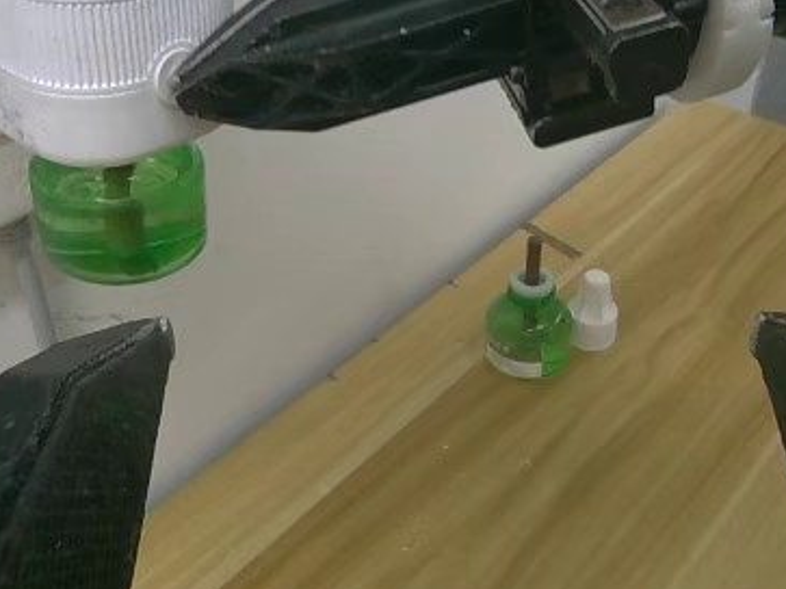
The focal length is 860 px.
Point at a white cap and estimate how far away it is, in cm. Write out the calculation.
Location: (590, 315)
Edges: (594, 269), (594, 351)
Apparent span = 351 - 269 = 82 px
Real span ≈ 4.2 cm
Distance = focal length · real span / apparent span = 860 · 4.2 / 82 = 44.0 cm
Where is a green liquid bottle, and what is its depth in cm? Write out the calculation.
Location: (118, 213)
Edges: (37, 226), (207, 209)
Apparent span = √((207 - 37)² + (226 - 209)²) = 171 px
Real span ≈ 3.9 cm
Distance = focal length · real span / apparent span = 860 · 3.9 / 171 = 19.6 cm
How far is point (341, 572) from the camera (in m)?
0.348
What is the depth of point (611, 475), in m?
0.378
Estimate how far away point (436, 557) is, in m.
0.351
